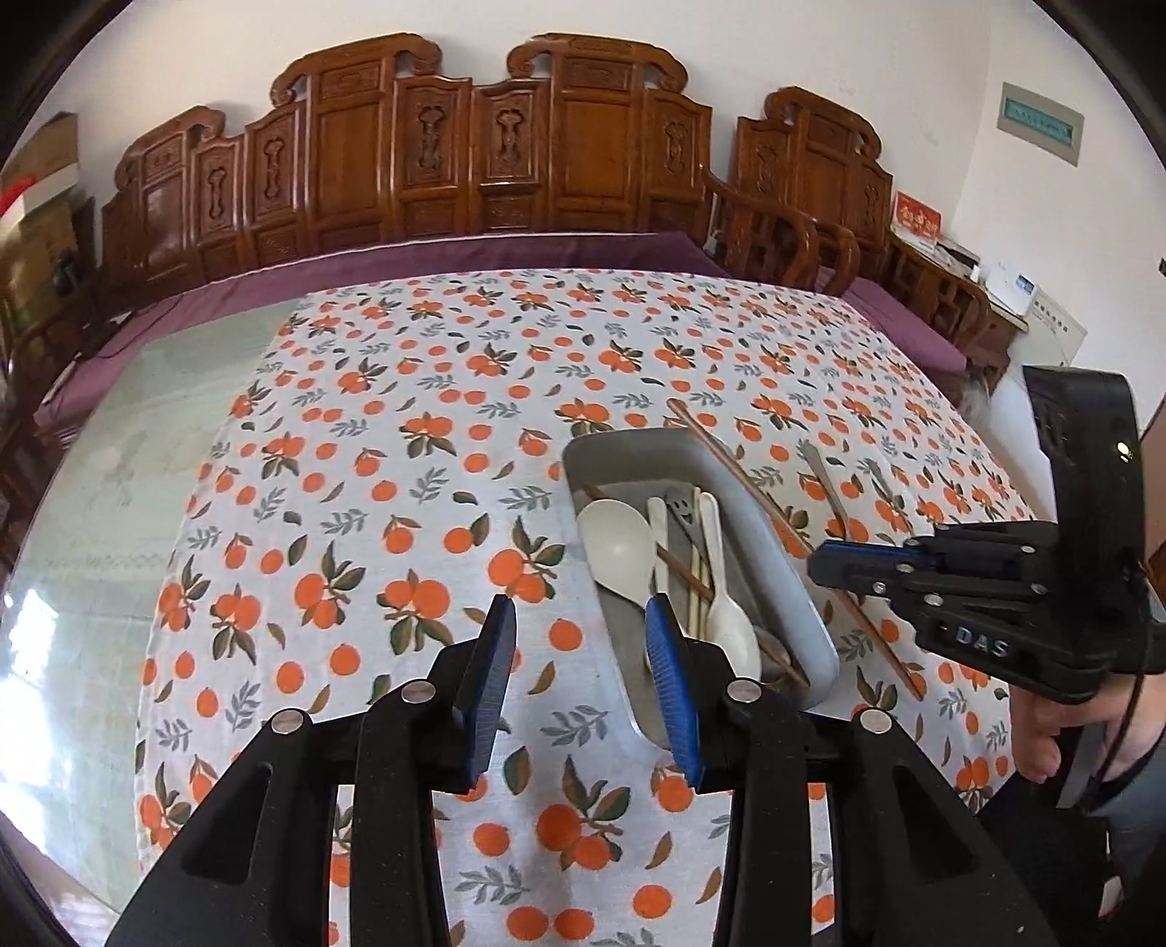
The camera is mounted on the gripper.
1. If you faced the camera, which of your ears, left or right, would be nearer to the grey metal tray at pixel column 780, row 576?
left
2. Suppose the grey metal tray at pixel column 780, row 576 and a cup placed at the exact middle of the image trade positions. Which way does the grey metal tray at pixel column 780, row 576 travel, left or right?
left
